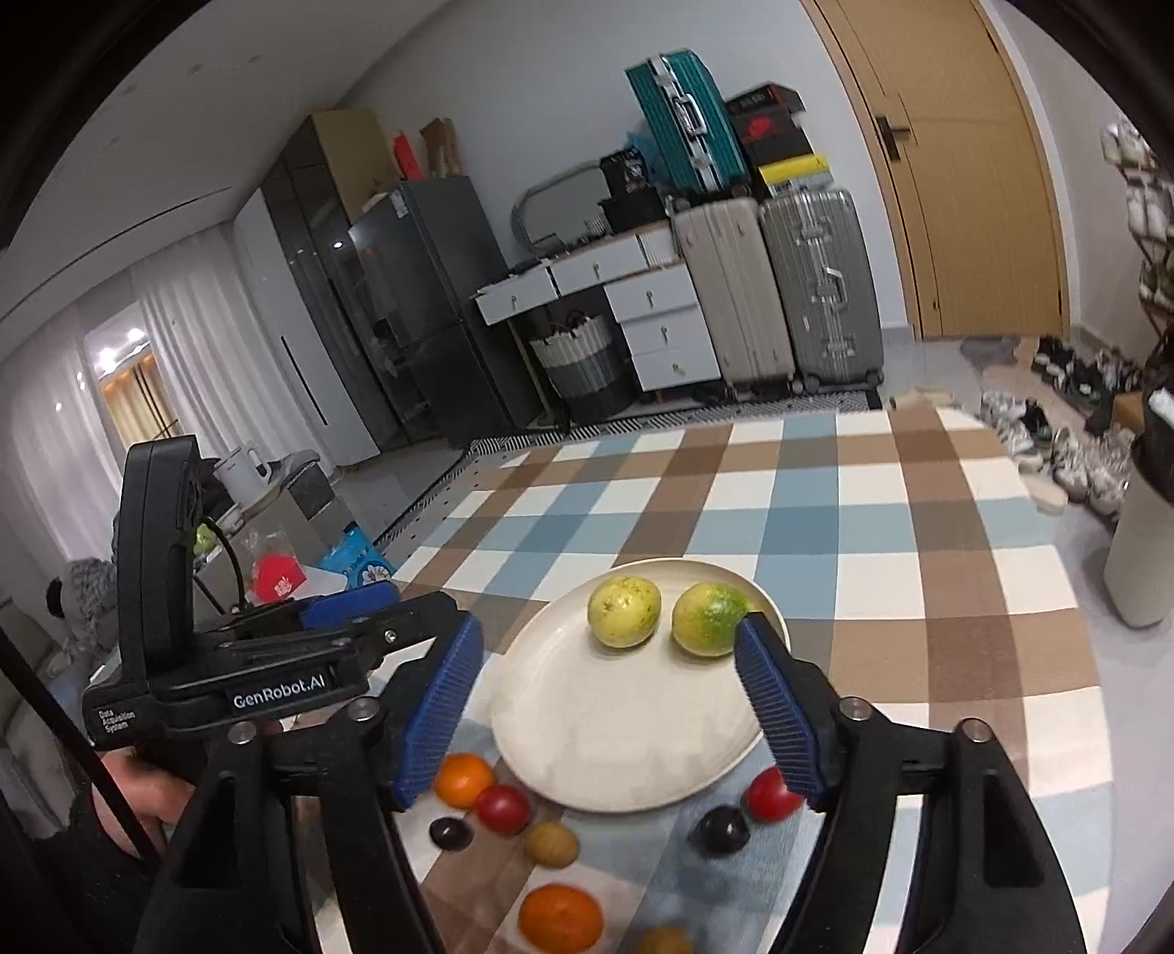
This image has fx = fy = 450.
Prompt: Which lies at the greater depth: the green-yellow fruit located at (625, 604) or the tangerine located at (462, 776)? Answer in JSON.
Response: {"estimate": "green-yellow fruit"}

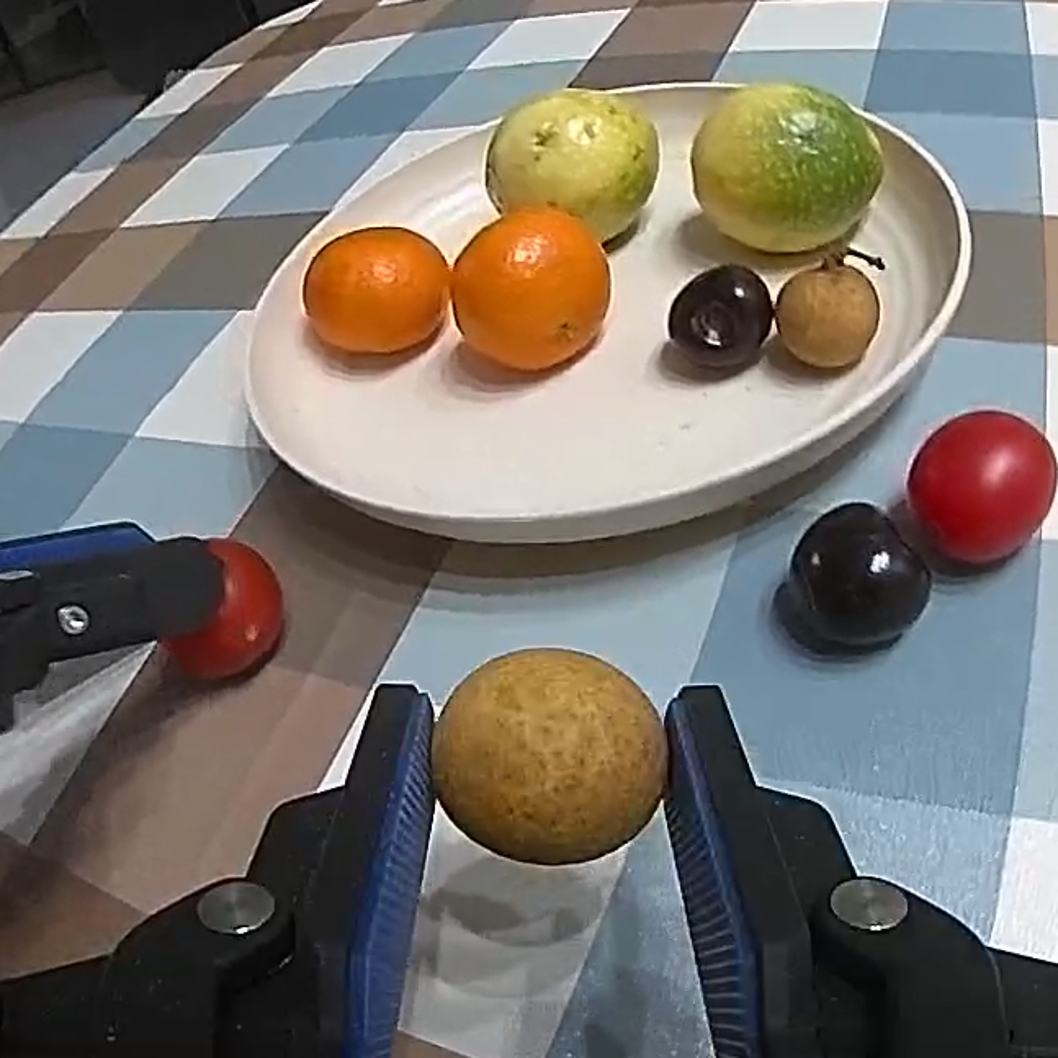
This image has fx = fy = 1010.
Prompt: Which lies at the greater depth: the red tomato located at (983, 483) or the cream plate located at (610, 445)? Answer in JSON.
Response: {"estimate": "cream plate"}

